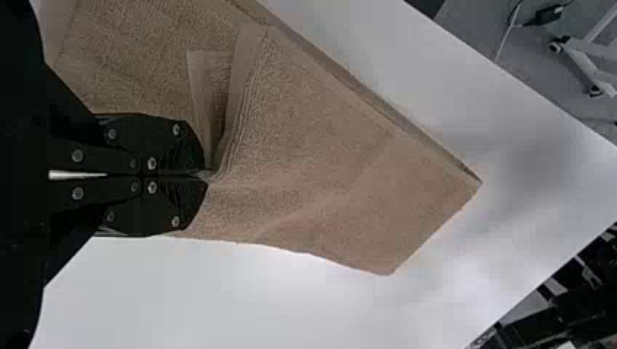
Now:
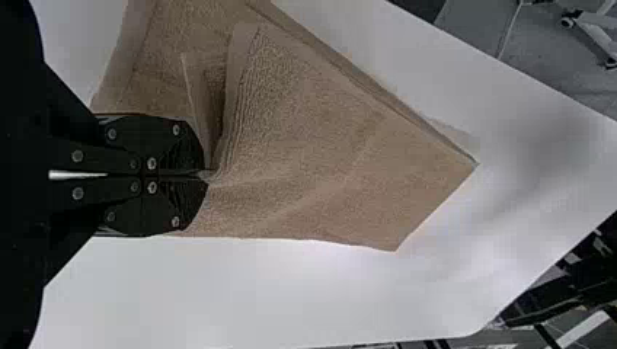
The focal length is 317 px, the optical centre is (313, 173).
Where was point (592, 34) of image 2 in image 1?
[578, 61]
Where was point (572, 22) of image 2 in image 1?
[560, 47]
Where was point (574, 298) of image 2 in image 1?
[561, 334]
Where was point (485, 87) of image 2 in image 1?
[476, 93]
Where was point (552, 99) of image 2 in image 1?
[546, 112]
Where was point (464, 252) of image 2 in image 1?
[447, 274]
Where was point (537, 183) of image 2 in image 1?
[527, 204]
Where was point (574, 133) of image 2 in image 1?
[567, 151]
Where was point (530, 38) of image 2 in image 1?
[519, 60]
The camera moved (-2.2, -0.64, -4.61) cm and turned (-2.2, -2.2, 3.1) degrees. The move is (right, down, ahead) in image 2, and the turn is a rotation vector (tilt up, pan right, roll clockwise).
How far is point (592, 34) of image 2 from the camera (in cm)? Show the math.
Match in image 1: (578, 61)
Lens distortion: small
With the camera's turn undone = (578, 61) rotated by (2.2, 2.2, -3.1) degrees = (597, 28)
Parallax in y = 28 - 34 = -6 px, too small to triangulate
Depth ≈ 128.4 cm
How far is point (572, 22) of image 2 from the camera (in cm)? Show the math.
Match in image 1: (560, 47)
Lens distortion: small
With the camera's turn undone = (560, 47) rotated by (2.2, 2.2, -3.1) degrees = (577, 14)
Parallax in y = 14 - 22 = -8 px, too small to triangulate
Depth ≈ 123.8 cm
